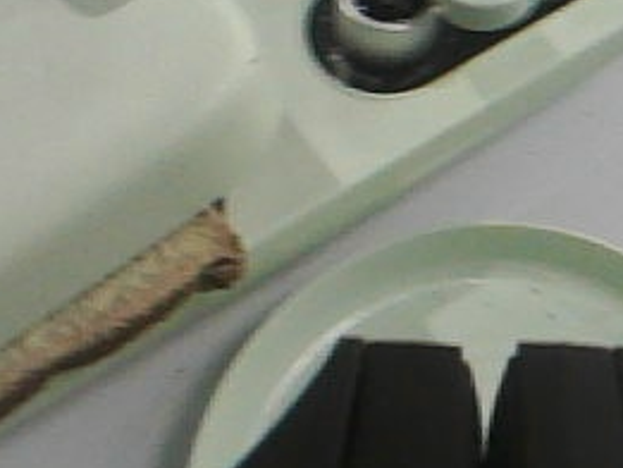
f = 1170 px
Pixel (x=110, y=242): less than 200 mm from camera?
no
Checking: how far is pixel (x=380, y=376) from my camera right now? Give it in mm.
The depth is 110 mm.
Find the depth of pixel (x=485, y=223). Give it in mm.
It's roughly 388 mm from the lens.
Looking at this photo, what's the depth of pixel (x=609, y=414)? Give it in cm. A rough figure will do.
Approximately 10 cm.
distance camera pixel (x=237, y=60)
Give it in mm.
It's 287 mm away.
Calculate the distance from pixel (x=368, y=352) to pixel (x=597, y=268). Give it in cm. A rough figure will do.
It's about 29 cm.
